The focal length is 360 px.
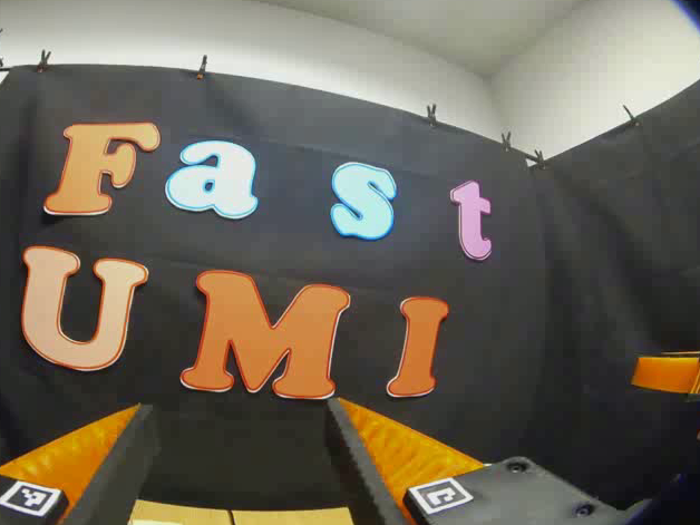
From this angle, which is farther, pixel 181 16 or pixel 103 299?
pixel 181 16

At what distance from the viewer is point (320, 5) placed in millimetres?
2082

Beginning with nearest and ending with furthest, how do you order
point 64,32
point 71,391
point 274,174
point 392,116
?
point 71,391, point 274,174, point 392,116, point 64,32

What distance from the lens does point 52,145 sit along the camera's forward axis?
25.08 inches

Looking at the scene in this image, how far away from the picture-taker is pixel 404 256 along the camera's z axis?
2.966 ft

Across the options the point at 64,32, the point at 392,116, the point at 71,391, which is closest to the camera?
the point at 71,391

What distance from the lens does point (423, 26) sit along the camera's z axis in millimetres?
2230

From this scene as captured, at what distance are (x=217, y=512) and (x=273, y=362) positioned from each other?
0.45 metres

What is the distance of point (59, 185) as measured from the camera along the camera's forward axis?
2.034ft

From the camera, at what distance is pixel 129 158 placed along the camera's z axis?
28.09 inches

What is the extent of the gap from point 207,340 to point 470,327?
2.199ft

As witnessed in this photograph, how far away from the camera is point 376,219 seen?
910 millimetres

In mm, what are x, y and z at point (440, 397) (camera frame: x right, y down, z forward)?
(257, 382, 838)

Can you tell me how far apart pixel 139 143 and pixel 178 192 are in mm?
208

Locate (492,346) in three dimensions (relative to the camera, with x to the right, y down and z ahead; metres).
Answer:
(0.419, 0.261, 0.931)

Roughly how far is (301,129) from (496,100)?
2.55 m

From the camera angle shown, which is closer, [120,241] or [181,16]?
[120,241]

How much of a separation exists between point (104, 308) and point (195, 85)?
787 mm

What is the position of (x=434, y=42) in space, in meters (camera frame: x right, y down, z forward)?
(0.896, -2.001, 2.414)

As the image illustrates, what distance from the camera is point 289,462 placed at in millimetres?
692

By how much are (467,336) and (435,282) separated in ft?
0.62

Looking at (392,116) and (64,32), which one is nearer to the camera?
(392,116)

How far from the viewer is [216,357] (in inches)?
26.22
